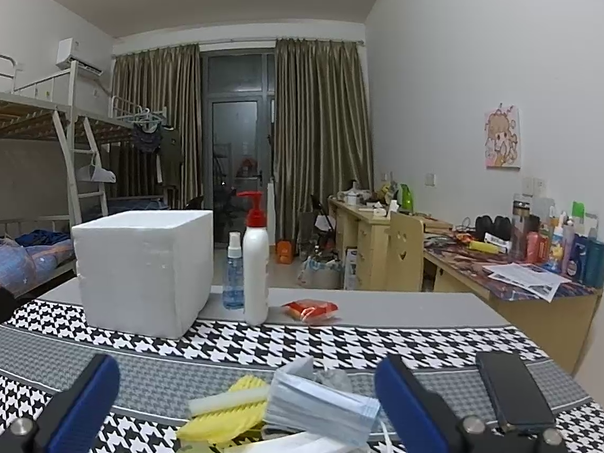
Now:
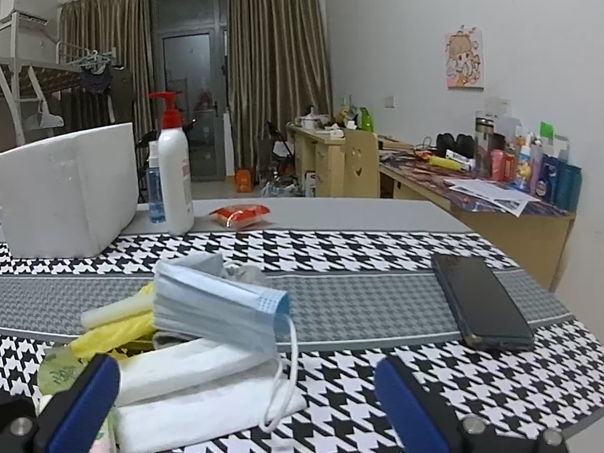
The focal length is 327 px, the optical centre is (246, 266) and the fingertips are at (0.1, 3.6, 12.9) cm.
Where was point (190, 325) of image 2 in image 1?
[297, 421]
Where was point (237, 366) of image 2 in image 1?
out of view
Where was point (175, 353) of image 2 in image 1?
[284, 444]
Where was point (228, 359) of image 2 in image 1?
[327, 450]
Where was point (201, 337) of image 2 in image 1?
[304, 430]
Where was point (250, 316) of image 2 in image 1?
[354, 419]
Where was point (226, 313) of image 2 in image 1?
[332, 415]
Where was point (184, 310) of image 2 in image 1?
[295, 410]
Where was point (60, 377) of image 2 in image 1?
out of view
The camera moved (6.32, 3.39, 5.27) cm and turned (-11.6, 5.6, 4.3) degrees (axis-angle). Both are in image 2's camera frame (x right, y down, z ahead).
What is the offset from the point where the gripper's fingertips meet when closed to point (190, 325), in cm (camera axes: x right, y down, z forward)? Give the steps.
Same point in image 1: (297, 421)
Lens distortion: too large to triangulate
Depth: about 21.6 cm
Right of the camera = (x - centre x) * depth / focal length = (190 - 246) * 21.6 / 327 = -3.7 cm
Down from the camera = (y - centre y) * depth / focal length = (325 - 266) * 21.6 / 327 = 3.9 cm
Offset = (right, down, depth) - fingertips = (-3.7, 3.9, 21.6) - (0.1, 3.6, 12.9) = (-3.8, 0.3, 8.7) cm
Would closing now pinch that exact spot? no
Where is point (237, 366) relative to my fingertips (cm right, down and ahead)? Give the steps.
Same point in image 1: out of view, so can't triangulate
Depth: about 20.5 cm
Right of the camera: about -0.5 cm
Down from the camera: about 6.5 cm
Offset = (right, down, depth) - fingertips = (-0.5, 6.5, 20.5) - (0.1, 3.6, 12.9) = (-0.6, 2.9, 7.6) cm
Would closing now pinch that exact spot? no
